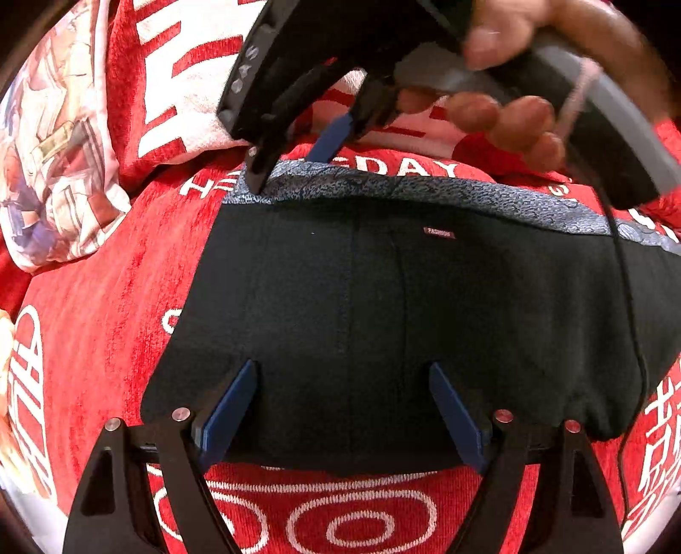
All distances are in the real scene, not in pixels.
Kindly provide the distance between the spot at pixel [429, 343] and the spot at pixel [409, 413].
Approx. 3.9 centimeters.
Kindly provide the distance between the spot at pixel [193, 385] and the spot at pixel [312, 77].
Approx. 15.8 centimeters.
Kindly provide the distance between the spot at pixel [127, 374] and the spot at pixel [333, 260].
Approx. 17.3 centimeters.
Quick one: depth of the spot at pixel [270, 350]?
Approx. 13.4 centimeters.
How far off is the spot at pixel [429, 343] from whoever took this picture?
Approx. 13.5 centimeters.
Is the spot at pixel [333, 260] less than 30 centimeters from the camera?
Yes.
